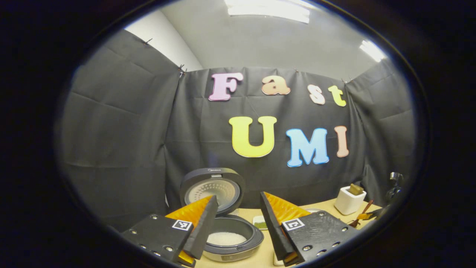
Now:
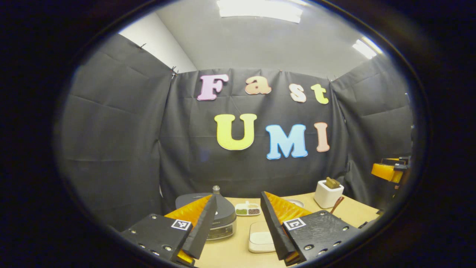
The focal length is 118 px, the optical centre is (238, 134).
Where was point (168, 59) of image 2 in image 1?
[174, 57]
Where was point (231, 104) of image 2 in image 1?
[248, 105]
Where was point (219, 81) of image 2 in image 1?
[233, 80]
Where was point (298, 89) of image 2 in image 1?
[317, 90]
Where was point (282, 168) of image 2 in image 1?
[303, 176]
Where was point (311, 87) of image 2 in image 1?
[329, 88]
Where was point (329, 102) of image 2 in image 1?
[346, 104]
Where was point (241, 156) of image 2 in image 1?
[259, 164]
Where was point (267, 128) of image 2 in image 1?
[288, 132]
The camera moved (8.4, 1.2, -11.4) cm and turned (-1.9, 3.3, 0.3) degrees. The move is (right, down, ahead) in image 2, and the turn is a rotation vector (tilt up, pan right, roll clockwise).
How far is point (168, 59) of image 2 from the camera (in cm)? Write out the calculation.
Same point in image 1: (174, 57)
Lens distortion: too large to triangulate
Depth by eye ≈ 147.0 cm
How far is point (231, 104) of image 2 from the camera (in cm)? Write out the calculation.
Same point in image 1: (248, 105)
Lens distortion: too large to triangulate
Depth by eye ≈ 103.0 cm
